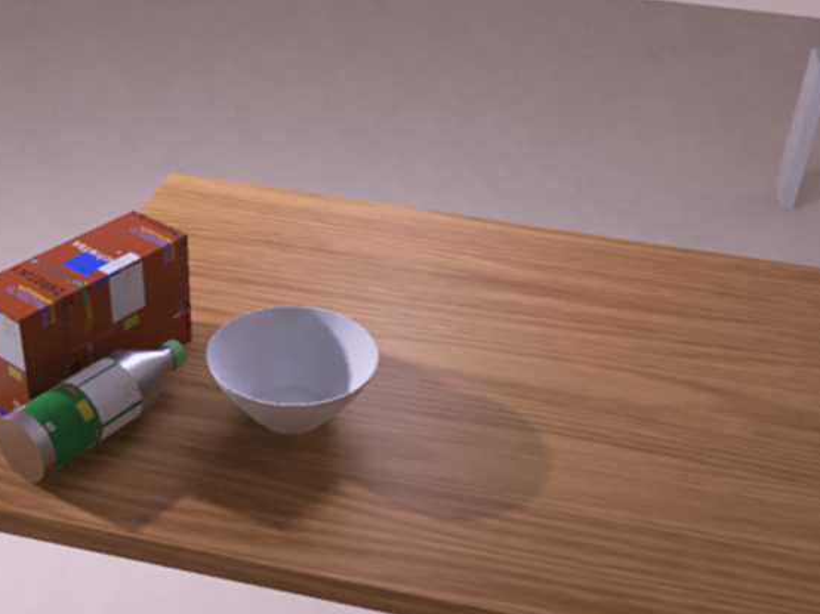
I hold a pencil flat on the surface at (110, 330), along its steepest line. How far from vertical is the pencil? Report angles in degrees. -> 0°
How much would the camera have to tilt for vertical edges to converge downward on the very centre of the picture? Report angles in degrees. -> 57°
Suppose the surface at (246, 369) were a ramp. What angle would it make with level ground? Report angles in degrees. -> 53°
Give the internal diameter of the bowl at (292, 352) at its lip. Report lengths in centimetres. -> 17.1 centimetres
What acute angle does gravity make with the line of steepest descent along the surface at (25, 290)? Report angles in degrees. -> 90°
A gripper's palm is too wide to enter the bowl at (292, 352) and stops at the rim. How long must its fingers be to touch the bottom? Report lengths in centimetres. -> 7.2 centimetres
